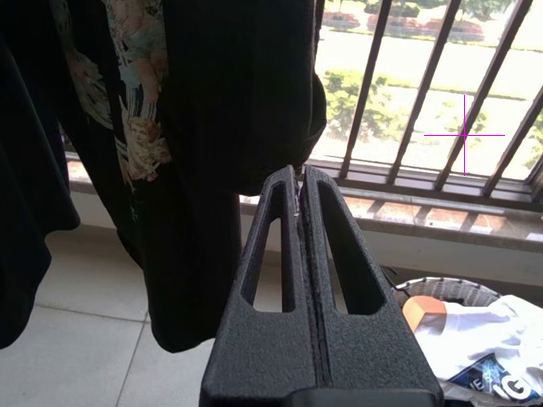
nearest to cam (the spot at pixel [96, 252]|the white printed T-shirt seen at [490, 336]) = The white printed T-shirt seen at [490, 336].
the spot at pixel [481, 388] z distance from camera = 73.6 cm.
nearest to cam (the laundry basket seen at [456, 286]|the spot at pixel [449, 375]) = The spot at pixel [449, 375].
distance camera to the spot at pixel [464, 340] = 79.2 cm.
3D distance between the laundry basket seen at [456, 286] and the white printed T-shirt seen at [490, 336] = 11.3 cm.
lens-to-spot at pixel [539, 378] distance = 74.4 cm.
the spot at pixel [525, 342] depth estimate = 78.1 cm.
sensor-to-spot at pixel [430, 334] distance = 81.1 cm.
